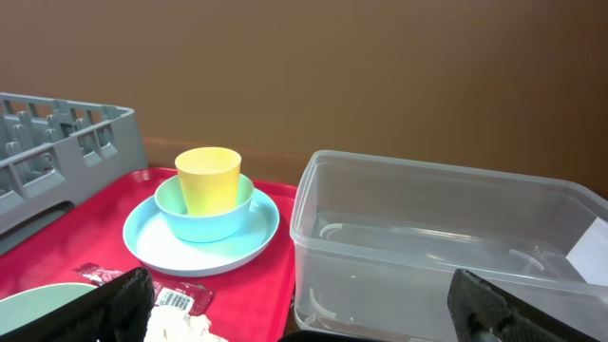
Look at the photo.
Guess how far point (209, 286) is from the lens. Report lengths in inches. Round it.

12 in

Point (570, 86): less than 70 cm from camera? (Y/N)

Y

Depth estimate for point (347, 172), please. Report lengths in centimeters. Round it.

39 cm

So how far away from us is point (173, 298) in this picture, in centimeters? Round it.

28 cm

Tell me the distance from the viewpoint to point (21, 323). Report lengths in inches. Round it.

9 in

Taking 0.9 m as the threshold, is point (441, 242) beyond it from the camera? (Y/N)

N

